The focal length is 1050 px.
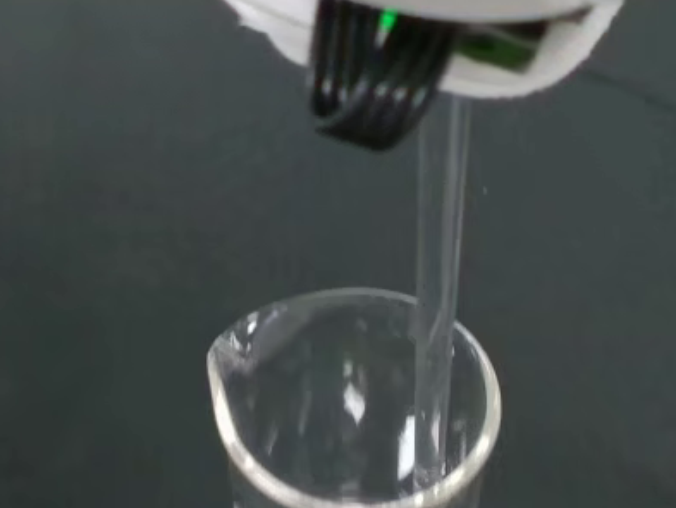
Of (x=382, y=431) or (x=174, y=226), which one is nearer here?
(x=382, y=431)

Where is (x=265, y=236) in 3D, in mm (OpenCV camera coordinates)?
(-29, -7, 422)

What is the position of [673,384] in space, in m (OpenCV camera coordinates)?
(0.117, 0.046, 0.368)

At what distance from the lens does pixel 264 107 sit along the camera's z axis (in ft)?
1.58

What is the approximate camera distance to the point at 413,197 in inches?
17.24

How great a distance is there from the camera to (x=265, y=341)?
0.27m

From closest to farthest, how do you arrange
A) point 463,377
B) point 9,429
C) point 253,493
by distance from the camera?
point 253,493 < point 463,377 < point 9,429

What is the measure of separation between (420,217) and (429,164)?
0.101 ft

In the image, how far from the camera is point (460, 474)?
0.23 metres

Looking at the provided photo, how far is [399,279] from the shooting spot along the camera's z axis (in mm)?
405

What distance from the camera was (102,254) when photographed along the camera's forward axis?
0.41 metres

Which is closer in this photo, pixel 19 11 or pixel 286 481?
pixel 286 481

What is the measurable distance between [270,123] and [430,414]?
230 millimetres

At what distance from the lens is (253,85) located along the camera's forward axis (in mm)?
493

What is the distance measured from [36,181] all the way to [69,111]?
0.161ft

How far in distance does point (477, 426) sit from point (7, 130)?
305 millimetres

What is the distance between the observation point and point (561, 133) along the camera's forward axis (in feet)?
1.53

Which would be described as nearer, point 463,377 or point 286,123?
point 463,377

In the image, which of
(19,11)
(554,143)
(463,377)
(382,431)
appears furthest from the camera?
(19,11)

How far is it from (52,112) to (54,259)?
0.10m

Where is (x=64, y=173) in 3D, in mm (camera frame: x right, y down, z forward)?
(-117, -34, 450)

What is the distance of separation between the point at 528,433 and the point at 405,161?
0.15 metres

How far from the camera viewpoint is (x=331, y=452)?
0.30 m
